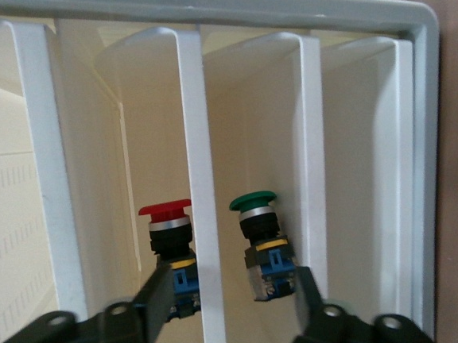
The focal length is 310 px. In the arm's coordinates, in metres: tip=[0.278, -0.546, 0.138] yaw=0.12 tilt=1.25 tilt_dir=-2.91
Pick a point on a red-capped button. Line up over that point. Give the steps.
Red-capped button: at (166, 232)
Going straight down, the gripper lands at: (232, 290)
Error right in the image ≈ -0.064 m
Error up in the image ≈ 0.013 m
Image right, in the arm's axes = (cos(yaw), sin(yaw)) = (cos(0.12), sin(0.12)) = (0.993, 0.120)
Image up, in the arm's axes = (-sin(yaw), cos(yaw)) = (-0.120, 0.993)
Move = error right * image right + error up * image up = -0.064 * (0.993, 0.120) + 0.013 * (-0.120, 0.993) = (-0.065, 0.005) m
Target = tip + move = (0.278, -0.546) + (-0.065, 0.005) = (0.213, -0.541) m
Length of the move = sqrt((-0.065)^2 + 0.005^2) = 0.065 m
Lined up before the move (within 0.02 m)? 0.065 >= 0.02, so no
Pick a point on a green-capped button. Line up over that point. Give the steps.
Green-capped button: at (256, 227)
Going straight down, the gripper lands at: (232, 290)
Error right in the image ≈ -0.061 m (measured in the arm's xy plane; from this camera angle, the point appears right of the landing spot)
Error up in the image ≈ 0.008 m
Image right, in the arm's axes = (cos(yaw), sin(yaw)) = (cos(0.12), sin(0.12)) = (0.993, 0.120)
Image up, in the arm's axes = (-sin(yaw), cos(yaw)) = (-0.120, 0.993)
Move = error right * image right + error up * image up = -0.061 * (0.993, 0.120) + 0.008 * (-0.120, 0.993) = (-0.062, 0.001) m
Target = tip + move = (0.278, -0.546) + (-0.062, 0.001) = (0.216, -0.545) m
Length of the move = sqrt((-0.062)^2 + 0.001^2) = 0.062 m
Lined up before the move (within 0.02 m)? 0.062 >= 0.02, so no
